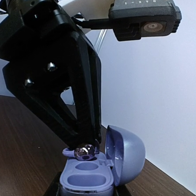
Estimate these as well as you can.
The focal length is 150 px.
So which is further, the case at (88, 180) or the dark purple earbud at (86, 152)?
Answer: The dark purple earbud is the farther one.
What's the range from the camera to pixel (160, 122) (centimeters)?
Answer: 60.2 cm, roughly.
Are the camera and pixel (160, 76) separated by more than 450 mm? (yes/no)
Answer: yes
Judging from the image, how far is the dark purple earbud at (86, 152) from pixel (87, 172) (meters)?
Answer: 0.020 m or so.
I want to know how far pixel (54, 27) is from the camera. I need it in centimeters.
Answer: Roughly 7.7 cm from the viewpoint.
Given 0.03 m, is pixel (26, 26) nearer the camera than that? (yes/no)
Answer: no
